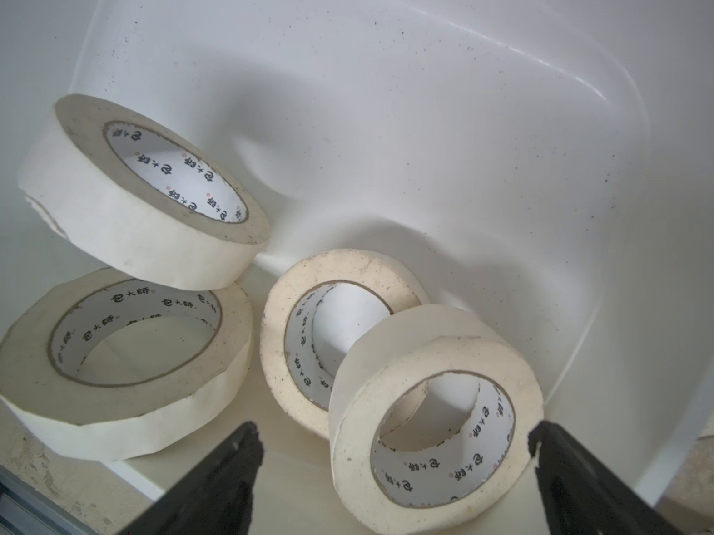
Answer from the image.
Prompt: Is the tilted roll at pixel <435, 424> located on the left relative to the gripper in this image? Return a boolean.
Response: false

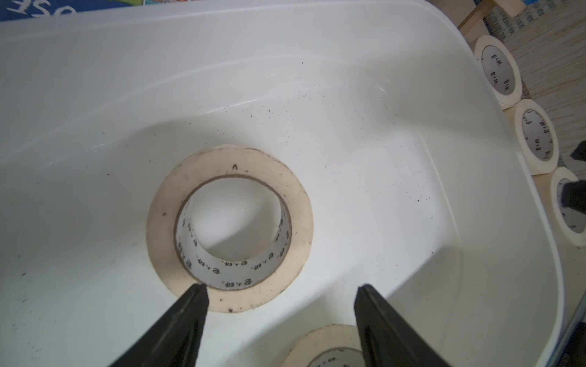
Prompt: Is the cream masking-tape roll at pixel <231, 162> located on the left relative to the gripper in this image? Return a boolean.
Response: true

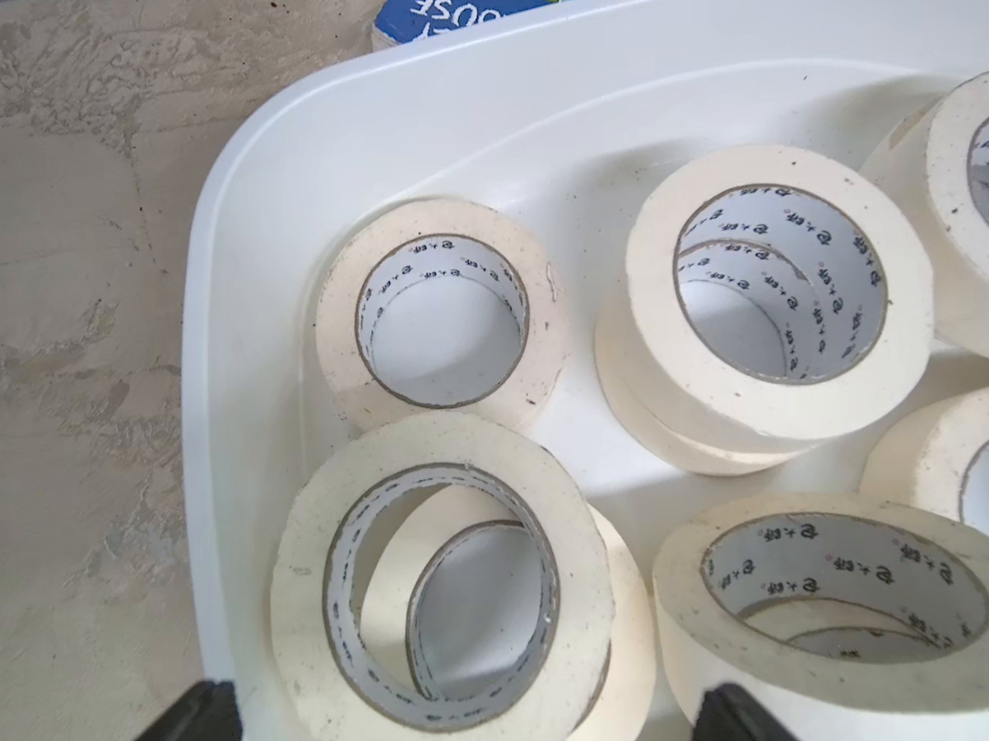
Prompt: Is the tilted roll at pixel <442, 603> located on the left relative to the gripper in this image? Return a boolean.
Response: true

